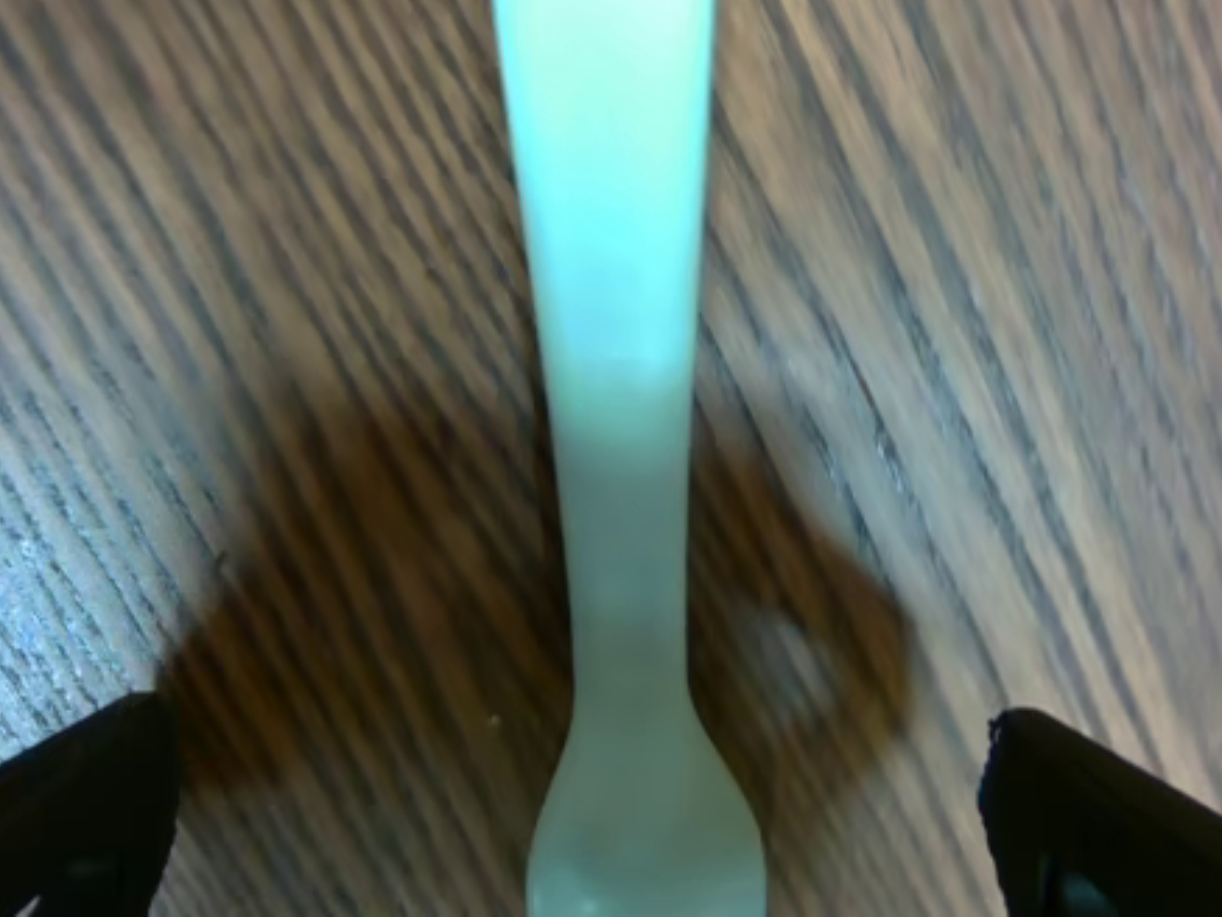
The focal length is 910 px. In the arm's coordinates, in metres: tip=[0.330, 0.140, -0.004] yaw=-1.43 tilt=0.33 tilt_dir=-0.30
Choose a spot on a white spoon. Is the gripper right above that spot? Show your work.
White spoon: pixel (647, 842)
Where the gripper would land: (569, 711)
Offset right in the image: about 0.008 m
Offset up in the image: about -0.014 m
Image right, in the arm's axes = (cos(yaw), sin(yaw)) = (cos(-1.43), sin(-1.43)) = (0.140, -0.990)
Image up, in the arm's axes = (-sin(yaw), cos(yaw)) = (0.990, 0.140)
Move = offset right * image right + offset up * image up = 0.008 * (0.140, -0.990) + (-0.014) * (0.990, 0.140) = (-0.013, -0.010) m
Target = tip + move = (0.330, 0.140) + (-0.013, -0.010) = (0.317, 0.130) m
Length of the move = sqrt((-0.013)^2 + (-0.010)^2) = 0.016 m
Lined up (within 0.02 m)? 0.016 < 0.02, so yes
